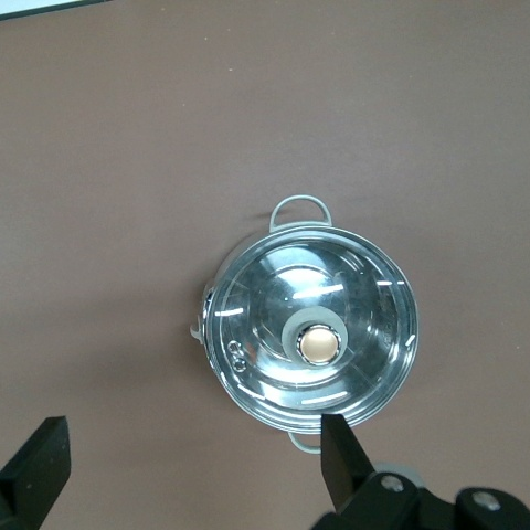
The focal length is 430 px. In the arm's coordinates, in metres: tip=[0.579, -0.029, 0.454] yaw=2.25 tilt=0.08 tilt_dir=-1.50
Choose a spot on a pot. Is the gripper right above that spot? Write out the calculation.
Pot: pixel (310, 341)
Where the gripper would land: (231, 296)
Error right in the picture ≈ 0.083 m
Error up in the picture ≈ -0.036 m
Picture right, in the arm's axes = (cos(yaw), sin(yaw)) = (cos(2.25), sin(2.25)) = (-0.628, 0.778)
Picture up, in the arm's axes = (-sin(yaw), cos(yaw)) = (-0.778, -0.628)
Move = error right × picture right + error up × picture up = 0.083 × (-0.628, 0.778) + (-0.036) × (-0.778, -0.628) = (-0.024, 0.087) m
Target = tip + move = (0.579, -0.029) + (-0.024, 0.087) = (0.555, 0.058) m
Distance to move = √((-0.024)² + 0.087²) = 0.090 m
Lined up (within 0.02 m)? 0.090 ≥ 0.02, so no
